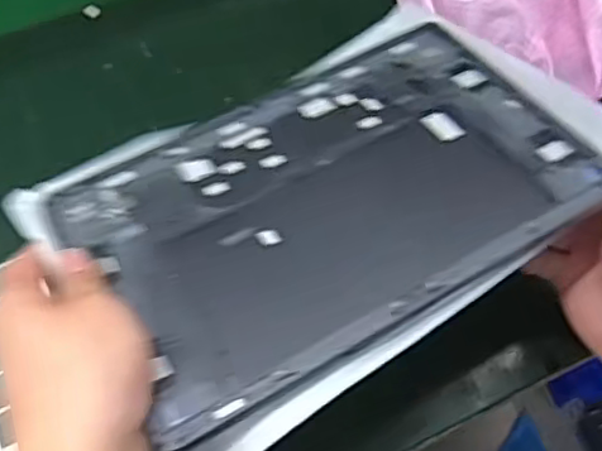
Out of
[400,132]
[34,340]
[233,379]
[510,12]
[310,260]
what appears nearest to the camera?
[34,340]

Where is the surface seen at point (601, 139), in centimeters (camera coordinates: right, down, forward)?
(15.7, -4.5, 39.7)

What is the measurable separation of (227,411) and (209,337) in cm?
3.7

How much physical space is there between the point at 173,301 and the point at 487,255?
15.0 cm

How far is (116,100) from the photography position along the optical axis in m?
0.552

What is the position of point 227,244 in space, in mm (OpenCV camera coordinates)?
(-37, 9, 390)

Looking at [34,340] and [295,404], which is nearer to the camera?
[34,340]

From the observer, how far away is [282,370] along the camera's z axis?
34.0 cm

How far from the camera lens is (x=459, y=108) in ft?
1.417

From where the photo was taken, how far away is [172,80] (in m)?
0.560

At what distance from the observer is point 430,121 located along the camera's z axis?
42.8 cm

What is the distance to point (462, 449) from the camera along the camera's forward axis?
675 millimetres

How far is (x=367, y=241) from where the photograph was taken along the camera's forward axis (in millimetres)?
380

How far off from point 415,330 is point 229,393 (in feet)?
0.283

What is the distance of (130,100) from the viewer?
552 millimetres

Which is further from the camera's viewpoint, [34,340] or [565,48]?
[565,48]

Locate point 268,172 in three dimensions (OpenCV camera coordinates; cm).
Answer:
(-1.7, -2.9, 41.8)

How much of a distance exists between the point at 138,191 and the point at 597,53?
0.332m

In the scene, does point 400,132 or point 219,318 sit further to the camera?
point 400,132

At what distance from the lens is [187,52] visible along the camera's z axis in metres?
0.569

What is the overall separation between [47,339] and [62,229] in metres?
0.106

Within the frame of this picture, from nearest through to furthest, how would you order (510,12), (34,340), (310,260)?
(34,340)
(310,260)
(510,12)

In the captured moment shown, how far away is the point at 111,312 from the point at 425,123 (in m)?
0.202
